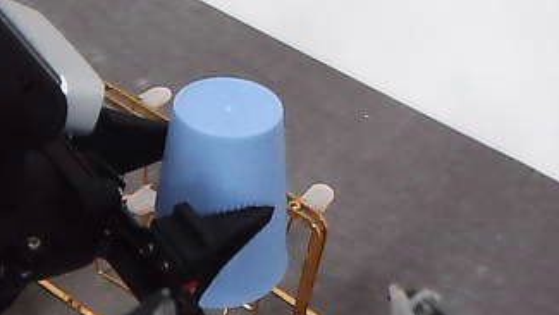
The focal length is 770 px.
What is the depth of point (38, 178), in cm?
31.9
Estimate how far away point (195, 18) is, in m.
0.98
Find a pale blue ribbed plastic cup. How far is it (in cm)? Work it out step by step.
Position in the image: (226, 133)
Endpoints: (159, 192), (284, 192)
Size in the image = 284 - 159 = 125 px
Actual size: about 6.2 cm
Distance from the camera = focal length * actual size / size in the image = 770 * 6.2 / 125 = 38.2 cm
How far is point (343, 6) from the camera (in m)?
0.91
